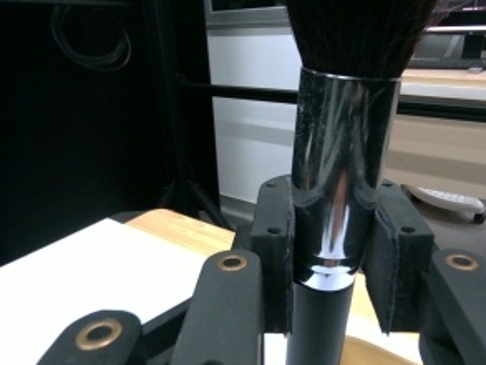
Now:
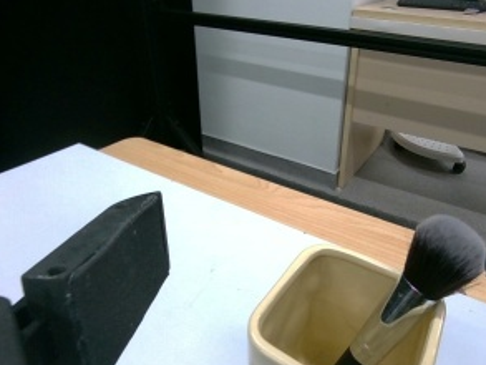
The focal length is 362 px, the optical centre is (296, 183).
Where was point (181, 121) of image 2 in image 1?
[201, 184]
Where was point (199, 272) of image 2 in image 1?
hidden
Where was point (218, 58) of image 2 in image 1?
[235, 124]
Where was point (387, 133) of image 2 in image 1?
[403, 187]
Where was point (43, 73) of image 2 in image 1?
[76, 147]
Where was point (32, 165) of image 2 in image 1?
[65, 241]
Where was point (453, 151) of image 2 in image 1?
[472, 202]
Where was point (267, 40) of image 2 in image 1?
[282, 105]
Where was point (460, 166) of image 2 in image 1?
[481, 216]
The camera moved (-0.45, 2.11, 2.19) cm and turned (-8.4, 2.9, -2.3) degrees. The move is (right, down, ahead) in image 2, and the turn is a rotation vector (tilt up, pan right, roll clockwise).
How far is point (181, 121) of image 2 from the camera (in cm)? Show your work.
Same point in image 1: (201, 184)
Lens distortion: small
Without the rotation = (201, 184) rotated by (8.4, -2.9, 2.3) degrees = (181, 126)
Disparity in y = 126 − 121 = 5 px, too small to triangulate
Depth ≈ 165.5 cm
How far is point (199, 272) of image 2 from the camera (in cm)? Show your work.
Same point in image 1: hidden, so can't triangulate
Depth ≈ 34.1 cm
